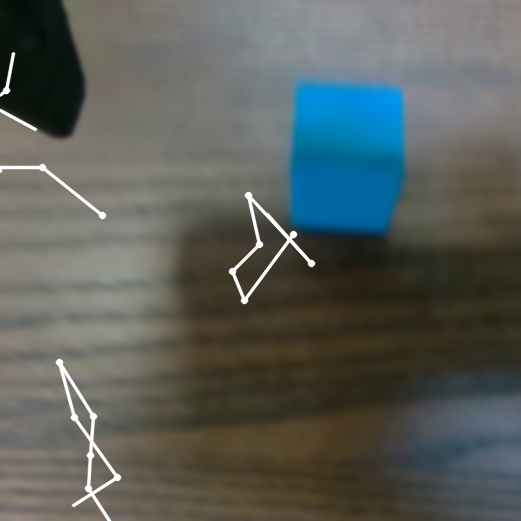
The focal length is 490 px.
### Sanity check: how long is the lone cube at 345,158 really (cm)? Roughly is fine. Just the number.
4

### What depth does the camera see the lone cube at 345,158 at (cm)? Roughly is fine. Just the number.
11

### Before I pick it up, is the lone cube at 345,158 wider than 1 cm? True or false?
true

